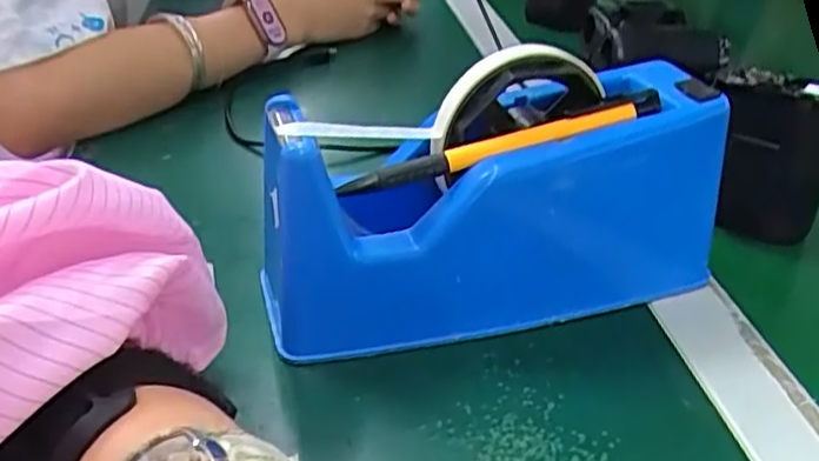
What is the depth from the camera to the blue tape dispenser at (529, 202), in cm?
34.0
